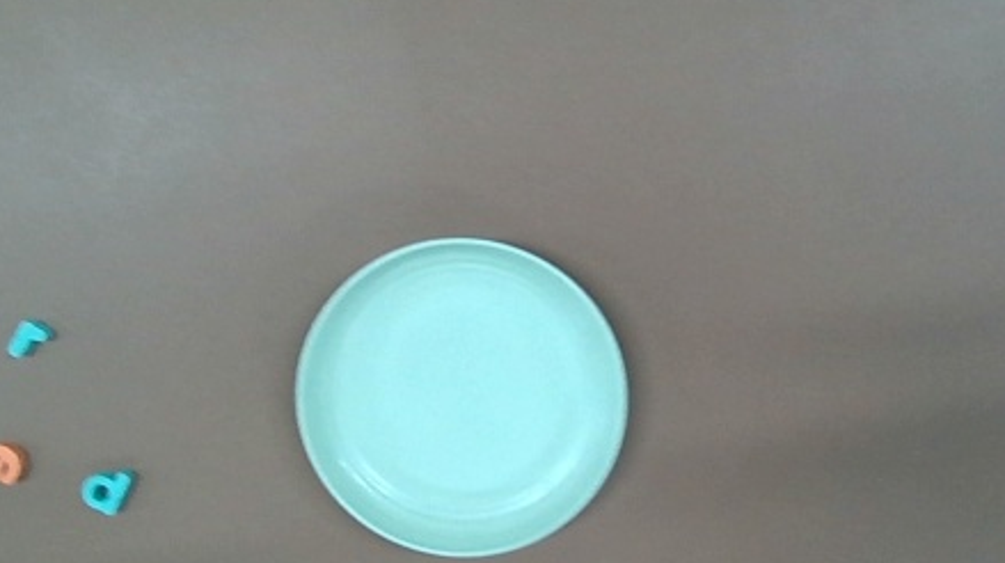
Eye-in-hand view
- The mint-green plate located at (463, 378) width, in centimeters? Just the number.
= 20.0
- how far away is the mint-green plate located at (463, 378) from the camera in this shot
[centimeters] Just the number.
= 55.5
